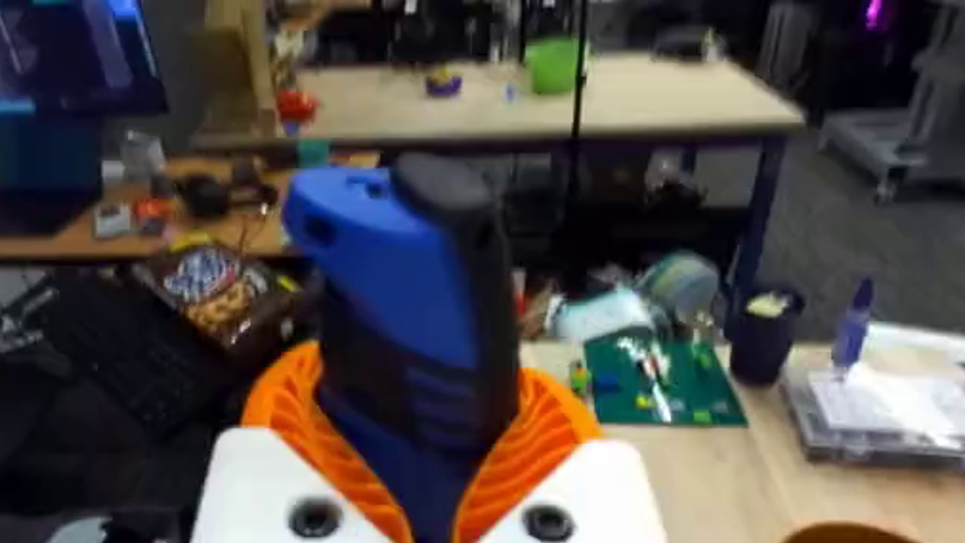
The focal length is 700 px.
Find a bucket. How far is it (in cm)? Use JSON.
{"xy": [553, 54], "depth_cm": 242.5}
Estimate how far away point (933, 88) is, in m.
3.554
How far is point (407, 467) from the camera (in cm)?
17.1
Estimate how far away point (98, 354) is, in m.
0.982
